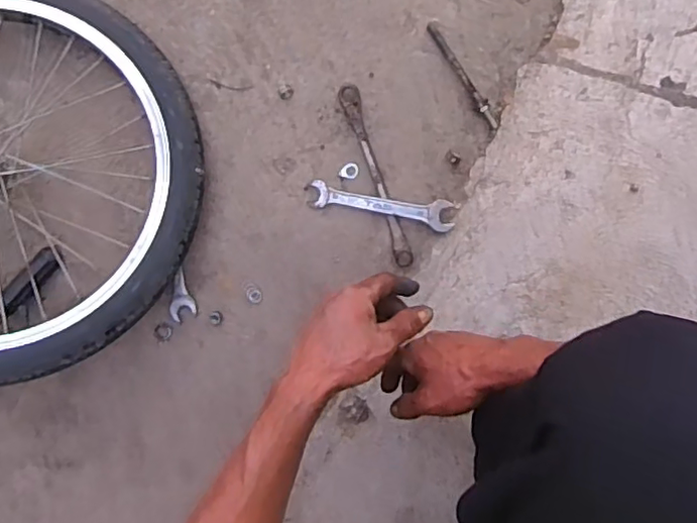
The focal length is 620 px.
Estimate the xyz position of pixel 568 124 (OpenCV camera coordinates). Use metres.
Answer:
(0.250, -0.156, 0.715)

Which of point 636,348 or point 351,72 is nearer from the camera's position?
point 636,348

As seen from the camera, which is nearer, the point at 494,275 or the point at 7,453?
the point at 494,275

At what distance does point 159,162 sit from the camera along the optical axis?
724 mm

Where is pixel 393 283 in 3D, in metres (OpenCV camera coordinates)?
(0.042, 0.020, 0.573)

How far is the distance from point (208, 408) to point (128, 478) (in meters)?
0.14

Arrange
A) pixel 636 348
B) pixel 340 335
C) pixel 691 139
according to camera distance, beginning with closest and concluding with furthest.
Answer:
1. pixel 636 348
2. pixel 340 335
3. pixel 691 139

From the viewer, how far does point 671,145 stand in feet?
2.22

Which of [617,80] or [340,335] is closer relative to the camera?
[340,335]

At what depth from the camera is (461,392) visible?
1.770 feet

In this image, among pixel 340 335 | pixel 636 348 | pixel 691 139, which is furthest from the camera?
pixel 691 139

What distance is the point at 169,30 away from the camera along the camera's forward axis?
0.78 meters

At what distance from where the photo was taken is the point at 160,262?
0.70m

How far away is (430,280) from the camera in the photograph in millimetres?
738

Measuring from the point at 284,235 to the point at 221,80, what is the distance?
0.21 metres

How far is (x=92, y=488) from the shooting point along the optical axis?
79.1 cm

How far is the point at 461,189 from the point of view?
745mm

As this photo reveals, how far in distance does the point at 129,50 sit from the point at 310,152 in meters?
0.25

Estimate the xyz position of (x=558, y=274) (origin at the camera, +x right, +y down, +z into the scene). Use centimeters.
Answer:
(23.0, 1.4, 68.7)

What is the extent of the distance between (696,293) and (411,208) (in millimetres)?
314

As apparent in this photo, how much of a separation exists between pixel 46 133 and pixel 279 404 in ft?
1.70

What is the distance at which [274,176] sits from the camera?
0.77m

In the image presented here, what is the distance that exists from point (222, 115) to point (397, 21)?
0.802ft
